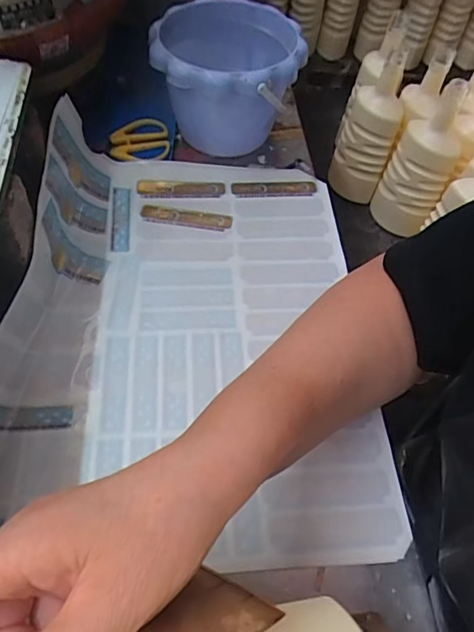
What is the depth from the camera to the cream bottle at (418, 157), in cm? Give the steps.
Opposite edges: (465, 81), (387, 232)
Real size parallel to the image plane ≈ 27.1 cm
Size in pixels = √((465 - 387)² + (232 - 81)²) = 170 px
Focal length ≈ 500 px
Depth = focal length · real size / size in pixels = 500 · 27.1 / 170 = 79.7 cm
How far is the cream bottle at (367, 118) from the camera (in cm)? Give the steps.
Opposite edges: (399, 49), (345, 199)
Real size parallel to the image plane ≈ 27.2 cm
Size in pixels = √((399 - 345)² + (199 - 49)²) = 159 px
Depth = focal length · real size / size in pixels = 500 · 27.2 / 159 = 85.5 cm
